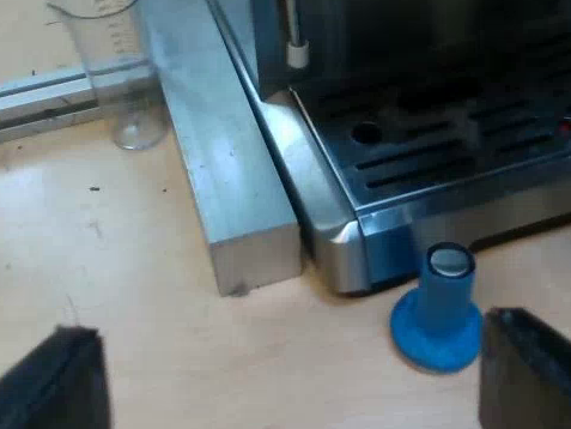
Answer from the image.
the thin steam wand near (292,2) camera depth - 16.3 inches
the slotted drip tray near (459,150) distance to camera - 16.6 inches
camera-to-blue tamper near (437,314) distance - 14.5 inches
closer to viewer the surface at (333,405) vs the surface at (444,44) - the surface at (333,405)
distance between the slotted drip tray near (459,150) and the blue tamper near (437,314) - 4.1 inches
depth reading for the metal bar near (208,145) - 17.5 inches
